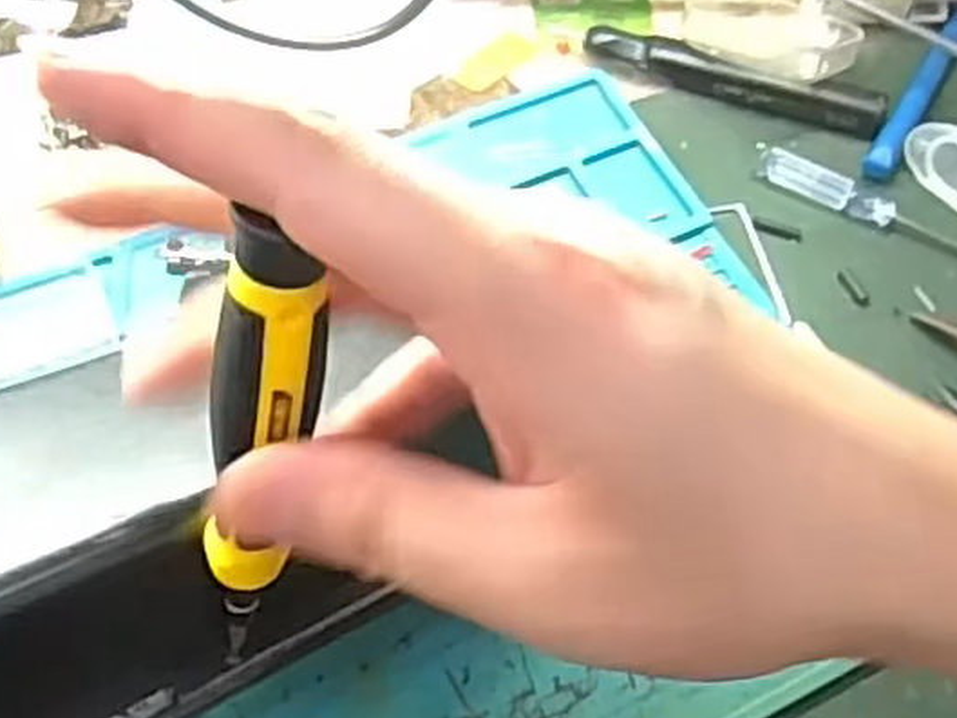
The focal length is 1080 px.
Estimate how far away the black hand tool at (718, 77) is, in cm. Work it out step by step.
Opposite edges: (584, 41), (885, 122)
True size parallel to the image plane ≈ 12.8 cm
Apparent size = √((885 − 584)² + (122 − 41)²) = 312 px
Depth = focal length × true size ÷ apparent size = 1080 × 12.8 ÷ 312 = 44.3 cm
